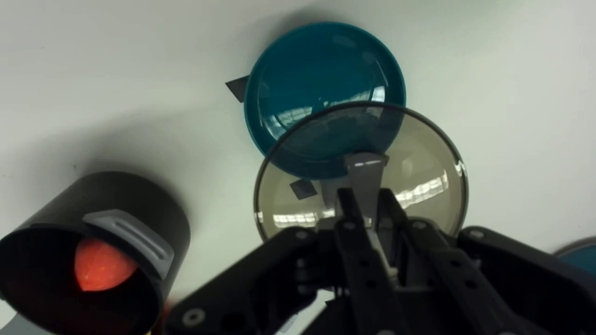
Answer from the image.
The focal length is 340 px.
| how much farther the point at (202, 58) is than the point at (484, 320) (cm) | 17.2 |
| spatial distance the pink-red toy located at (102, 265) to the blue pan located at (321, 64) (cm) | 22.8 |
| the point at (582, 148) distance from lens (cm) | 29.2 |
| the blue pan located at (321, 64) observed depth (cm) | 24.5 |
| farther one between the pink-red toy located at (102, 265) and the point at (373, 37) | pink-red toy located at (102, 265) |
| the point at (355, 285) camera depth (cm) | 8.8 |
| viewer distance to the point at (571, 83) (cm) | 26.5 |
